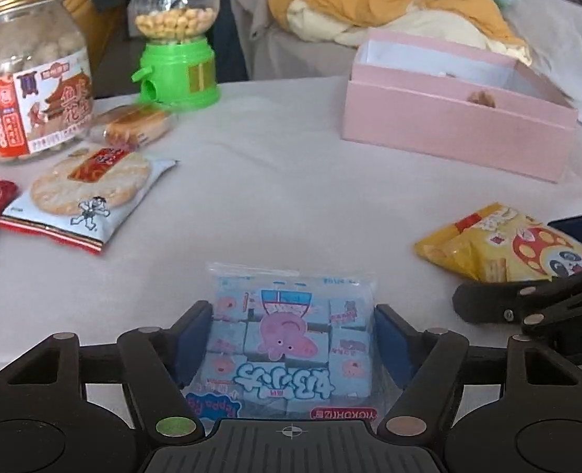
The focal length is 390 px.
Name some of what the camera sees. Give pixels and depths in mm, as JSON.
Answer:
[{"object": "green candy dispenser", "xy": [177, 36], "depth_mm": 320}, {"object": "peanut jar", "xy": [28, 78], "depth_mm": 234}, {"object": "bag", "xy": [498, 245], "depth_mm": 177}, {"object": "rice cracker pack", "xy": [91, 193], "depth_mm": 208}, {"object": "blue Peppa Pig candy pack", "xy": [289, 334], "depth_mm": 145}, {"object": "wrapped cake", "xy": [133, 125], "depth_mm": 273}]

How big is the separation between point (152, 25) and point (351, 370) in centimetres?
33.0

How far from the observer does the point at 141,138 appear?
11.01 inches

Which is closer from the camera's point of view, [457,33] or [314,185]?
[314,185]

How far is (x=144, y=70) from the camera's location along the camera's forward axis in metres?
0.324

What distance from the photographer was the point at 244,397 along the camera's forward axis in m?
0.121

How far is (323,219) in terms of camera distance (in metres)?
0.228

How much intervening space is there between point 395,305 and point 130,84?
229.8 cm

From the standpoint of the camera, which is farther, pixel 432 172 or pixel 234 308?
pixel 432 172

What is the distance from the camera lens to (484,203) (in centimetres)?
25.1

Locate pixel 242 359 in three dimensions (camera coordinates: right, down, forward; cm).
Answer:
(-1.7, 4.4, 13.4)

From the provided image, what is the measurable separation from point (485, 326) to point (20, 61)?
0.357m

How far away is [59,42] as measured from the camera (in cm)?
25.0

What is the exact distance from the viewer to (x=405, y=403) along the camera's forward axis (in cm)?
6.9

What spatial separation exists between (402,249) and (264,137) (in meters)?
0.156

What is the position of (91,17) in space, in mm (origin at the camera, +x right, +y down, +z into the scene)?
(-702, -757, 1079)

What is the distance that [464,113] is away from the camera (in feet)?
0.896

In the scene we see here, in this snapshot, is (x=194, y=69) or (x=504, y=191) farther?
(x=194, y=69)
